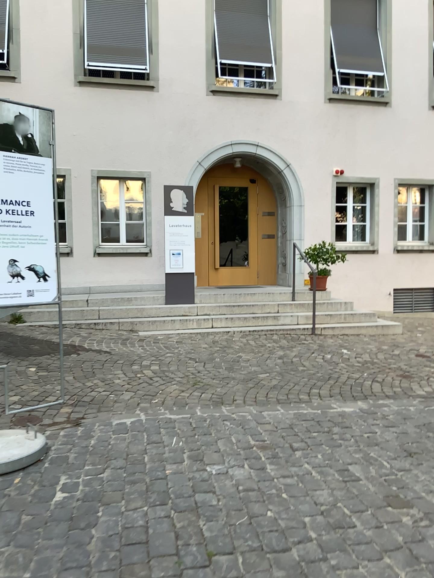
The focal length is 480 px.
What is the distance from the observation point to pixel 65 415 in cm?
382

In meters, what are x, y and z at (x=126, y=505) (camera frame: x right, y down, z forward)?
(-0.45, 1.13, 2.43)

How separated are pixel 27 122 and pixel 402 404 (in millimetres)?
3851

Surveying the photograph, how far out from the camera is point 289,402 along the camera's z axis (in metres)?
4.44

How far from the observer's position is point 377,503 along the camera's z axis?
2.52 metres

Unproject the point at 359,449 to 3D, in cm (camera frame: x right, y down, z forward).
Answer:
(98, 114, 329)

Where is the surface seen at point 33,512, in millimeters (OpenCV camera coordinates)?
(-889, 1123, 2348)

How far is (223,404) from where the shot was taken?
4293 mm

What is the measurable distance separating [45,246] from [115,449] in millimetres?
1424

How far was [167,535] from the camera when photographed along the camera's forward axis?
2166 mm

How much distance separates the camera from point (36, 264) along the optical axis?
10.5ft

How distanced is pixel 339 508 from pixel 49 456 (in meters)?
1.78

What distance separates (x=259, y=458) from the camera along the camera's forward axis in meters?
3.09

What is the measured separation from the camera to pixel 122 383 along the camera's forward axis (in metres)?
4.75

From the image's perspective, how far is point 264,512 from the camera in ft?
7.81

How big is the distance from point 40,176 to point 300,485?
8.25 feet
